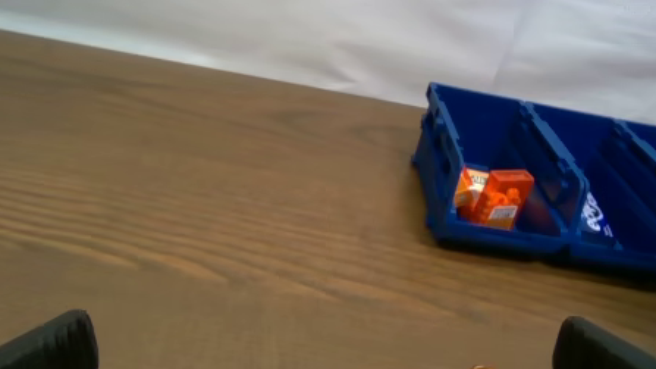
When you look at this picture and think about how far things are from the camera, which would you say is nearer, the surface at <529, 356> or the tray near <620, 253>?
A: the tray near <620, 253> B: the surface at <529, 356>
B
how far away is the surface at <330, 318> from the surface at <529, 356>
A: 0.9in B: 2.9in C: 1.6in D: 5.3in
D
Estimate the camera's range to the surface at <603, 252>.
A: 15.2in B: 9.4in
A
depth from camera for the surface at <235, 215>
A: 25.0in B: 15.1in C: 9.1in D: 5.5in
B
